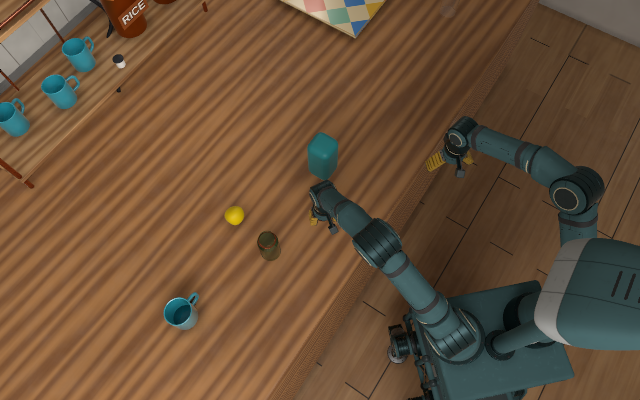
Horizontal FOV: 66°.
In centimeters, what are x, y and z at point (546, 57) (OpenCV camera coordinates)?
(140.0, -88.1, 307.4)

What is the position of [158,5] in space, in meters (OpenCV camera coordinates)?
(-0.661, -0.796, 2.034)

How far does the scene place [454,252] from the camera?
257.6 centimetres

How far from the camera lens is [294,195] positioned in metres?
1.772

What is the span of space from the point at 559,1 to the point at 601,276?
2865 millimetres

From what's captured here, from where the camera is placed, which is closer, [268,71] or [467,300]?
[467,300]

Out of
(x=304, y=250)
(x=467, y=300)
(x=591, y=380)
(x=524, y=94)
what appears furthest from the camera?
(x=524, y=94)

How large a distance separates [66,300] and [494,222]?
2.038 metres

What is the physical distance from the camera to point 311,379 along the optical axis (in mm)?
2334

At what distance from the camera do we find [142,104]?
1.935 m

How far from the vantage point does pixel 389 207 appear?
1.750 metres

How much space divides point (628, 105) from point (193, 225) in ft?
8.641

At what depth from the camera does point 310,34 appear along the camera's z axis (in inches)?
81.35

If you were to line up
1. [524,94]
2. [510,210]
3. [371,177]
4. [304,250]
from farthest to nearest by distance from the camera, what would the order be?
[524,94], [510,210], [371,177], [304,250]

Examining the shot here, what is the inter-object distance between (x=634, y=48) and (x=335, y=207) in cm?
280.4

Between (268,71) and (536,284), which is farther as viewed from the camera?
(268,71)

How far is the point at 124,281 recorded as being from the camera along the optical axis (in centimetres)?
165.3

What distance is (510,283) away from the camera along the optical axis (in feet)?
8.228

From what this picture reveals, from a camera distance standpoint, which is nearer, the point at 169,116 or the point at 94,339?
the point at 94,339

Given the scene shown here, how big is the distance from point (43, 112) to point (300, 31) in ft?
3.410

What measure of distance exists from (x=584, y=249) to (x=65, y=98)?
1712mm

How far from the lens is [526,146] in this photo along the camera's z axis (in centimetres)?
124.4

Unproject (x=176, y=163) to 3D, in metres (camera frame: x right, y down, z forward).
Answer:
(-0.528, -0.134, 1.829)
